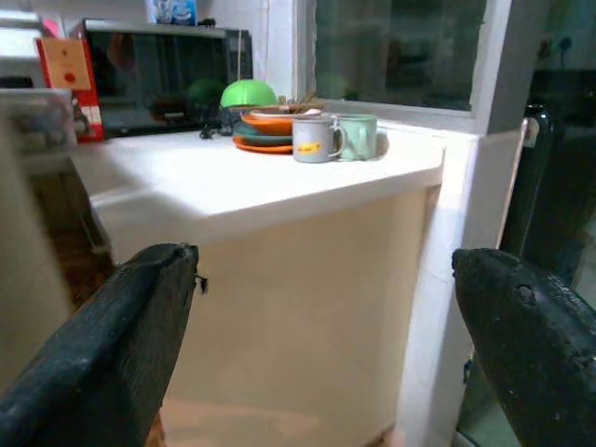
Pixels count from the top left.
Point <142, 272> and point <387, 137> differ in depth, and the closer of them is point <142, 272>.
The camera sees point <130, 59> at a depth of 90.7 centimeters.
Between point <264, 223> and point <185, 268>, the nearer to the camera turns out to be point <185, 268>.
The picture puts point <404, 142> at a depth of 73.4 centimeters.
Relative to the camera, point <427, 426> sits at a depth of 84.6 centimeters.
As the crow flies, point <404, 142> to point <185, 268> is 70.2 centimeters.
